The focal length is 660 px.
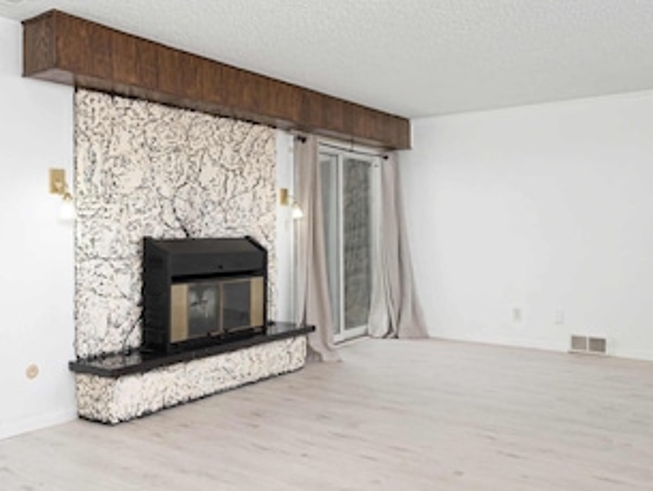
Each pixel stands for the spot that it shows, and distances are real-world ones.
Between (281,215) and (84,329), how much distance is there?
249 cm

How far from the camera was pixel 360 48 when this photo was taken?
184 inches

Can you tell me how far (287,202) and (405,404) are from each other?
2324 millimetres

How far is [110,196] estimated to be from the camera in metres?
4.36

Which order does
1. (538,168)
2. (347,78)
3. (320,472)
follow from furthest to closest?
1. (538,168)
2. (347,78)
3. (320,472)

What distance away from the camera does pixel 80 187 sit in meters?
4.14

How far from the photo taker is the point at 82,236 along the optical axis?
417 centimetres

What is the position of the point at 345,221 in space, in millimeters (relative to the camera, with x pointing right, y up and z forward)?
(172, 264, 7392)

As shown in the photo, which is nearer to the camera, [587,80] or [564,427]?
[564,427]

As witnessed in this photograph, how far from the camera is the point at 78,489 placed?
9.77ft

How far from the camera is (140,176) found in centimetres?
460

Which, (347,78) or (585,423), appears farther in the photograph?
(347,78)

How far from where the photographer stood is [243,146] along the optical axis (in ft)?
18.6

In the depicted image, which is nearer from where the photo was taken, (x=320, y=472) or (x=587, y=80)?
(x=320, y=472)

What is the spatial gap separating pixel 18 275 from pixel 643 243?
18.0 ft

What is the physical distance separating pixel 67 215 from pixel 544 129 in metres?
4.96

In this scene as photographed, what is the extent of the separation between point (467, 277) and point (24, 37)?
17.3 ft

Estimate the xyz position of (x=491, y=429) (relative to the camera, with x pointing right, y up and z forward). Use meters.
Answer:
(0.97, -1.12, 4.25)

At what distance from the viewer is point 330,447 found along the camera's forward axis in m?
3.79

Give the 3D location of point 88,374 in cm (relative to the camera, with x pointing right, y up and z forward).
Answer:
(-150, -81, 400)

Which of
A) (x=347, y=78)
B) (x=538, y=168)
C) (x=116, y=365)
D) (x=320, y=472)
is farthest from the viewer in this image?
(x=538, y=168)

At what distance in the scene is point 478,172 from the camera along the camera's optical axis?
745 cm

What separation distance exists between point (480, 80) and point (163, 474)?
4216 mm
